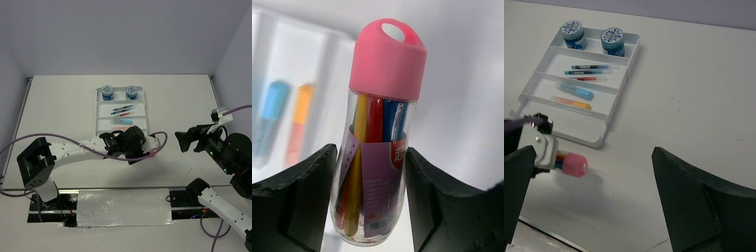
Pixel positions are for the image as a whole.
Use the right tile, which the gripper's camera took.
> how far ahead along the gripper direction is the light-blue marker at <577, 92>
35.7cm
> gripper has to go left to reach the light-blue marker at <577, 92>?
Yes
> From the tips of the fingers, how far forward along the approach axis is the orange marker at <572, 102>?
32.9cm
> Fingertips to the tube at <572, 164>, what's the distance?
23.4cm
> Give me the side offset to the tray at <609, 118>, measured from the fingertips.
Right: 2.6cm
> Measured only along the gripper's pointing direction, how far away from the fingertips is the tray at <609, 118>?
26.0cm
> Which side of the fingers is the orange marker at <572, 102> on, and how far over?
Left: 7.3cm
